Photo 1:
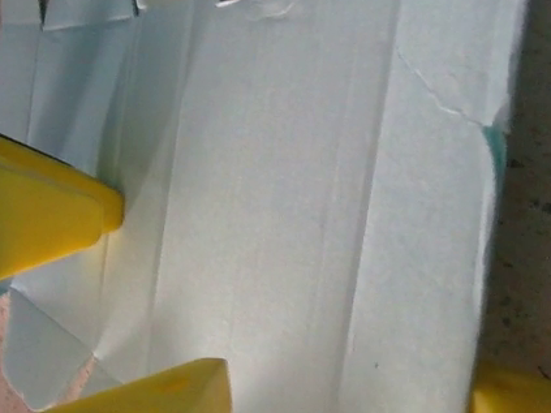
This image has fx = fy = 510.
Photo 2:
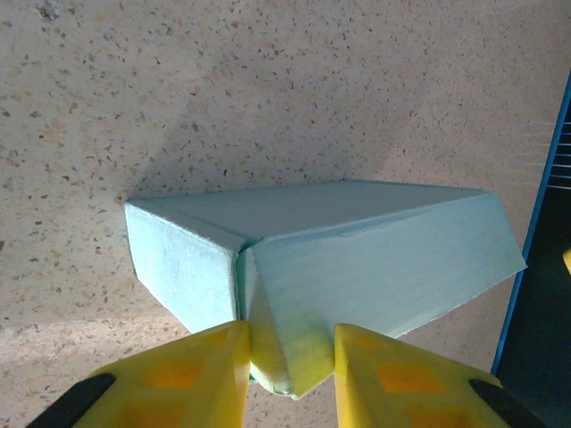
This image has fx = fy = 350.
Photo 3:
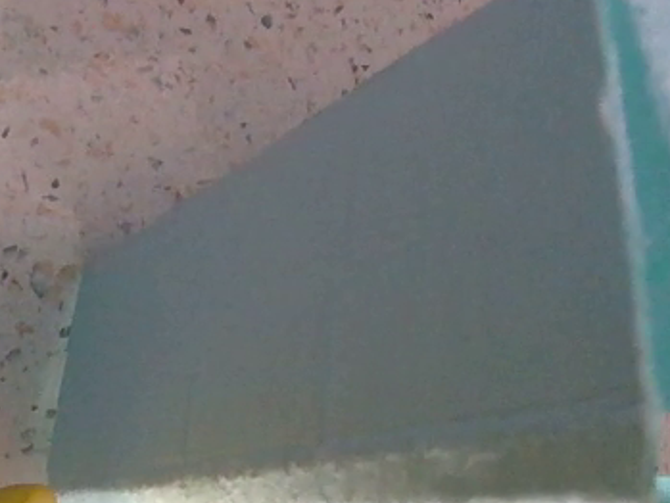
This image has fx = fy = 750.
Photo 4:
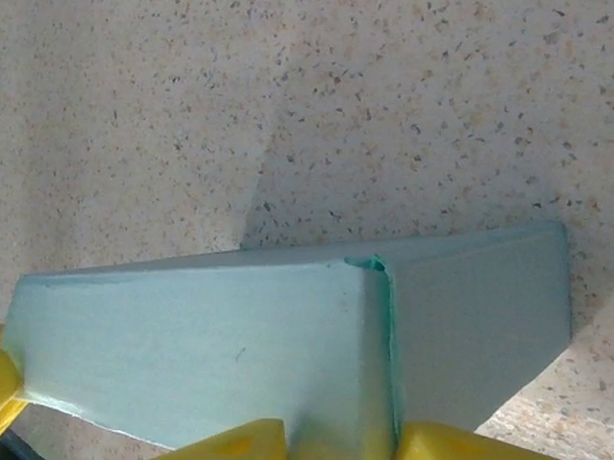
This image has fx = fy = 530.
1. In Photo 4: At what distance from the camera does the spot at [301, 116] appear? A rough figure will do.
23 cm
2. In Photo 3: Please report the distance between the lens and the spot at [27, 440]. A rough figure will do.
12 cm
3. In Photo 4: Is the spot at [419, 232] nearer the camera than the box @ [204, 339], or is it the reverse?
the box @ [204, 339]
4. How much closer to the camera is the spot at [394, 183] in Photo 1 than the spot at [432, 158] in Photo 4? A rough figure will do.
8 cm
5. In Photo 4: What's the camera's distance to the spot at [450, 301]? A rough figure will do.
10 cm
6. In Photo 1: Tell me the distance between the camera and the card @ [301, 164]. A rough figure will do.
14 cm
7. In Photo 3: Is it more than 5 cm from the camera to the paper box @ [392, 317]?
yes
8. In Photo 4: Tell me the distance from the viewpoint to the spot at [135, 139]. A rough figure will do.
31 cm
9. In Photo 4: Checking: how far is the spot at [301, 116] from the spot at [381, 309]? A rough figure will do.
15 cm
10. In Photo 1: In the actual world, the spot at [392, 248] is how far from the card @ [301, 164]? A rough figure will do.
4 cm
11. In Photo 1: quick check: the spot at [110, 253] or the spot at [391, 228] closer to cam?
the spot at [391, 228]
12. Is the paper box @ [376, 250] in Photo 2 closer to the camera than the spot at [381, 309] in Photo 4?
no
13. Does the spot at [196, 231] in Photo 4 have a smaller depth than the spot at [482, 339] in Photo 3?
no
